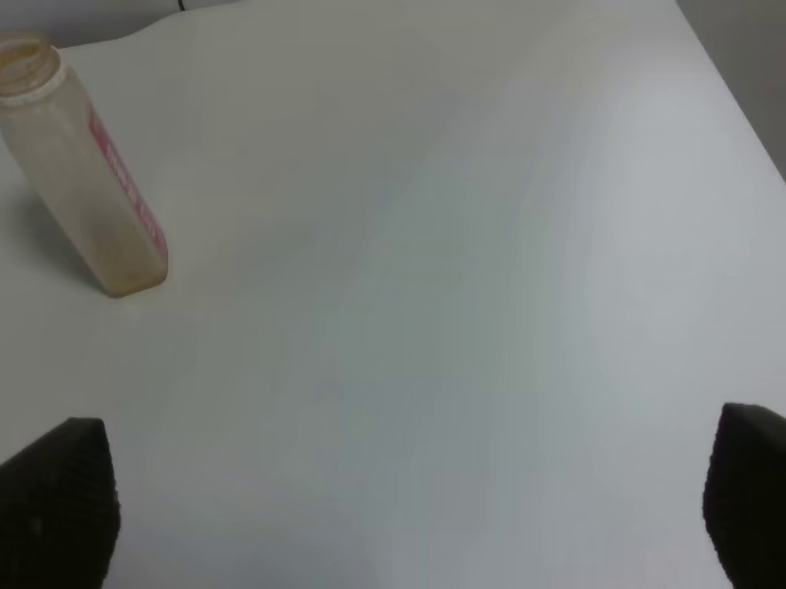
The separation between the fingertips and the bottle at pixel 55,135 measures 288 millimeters.
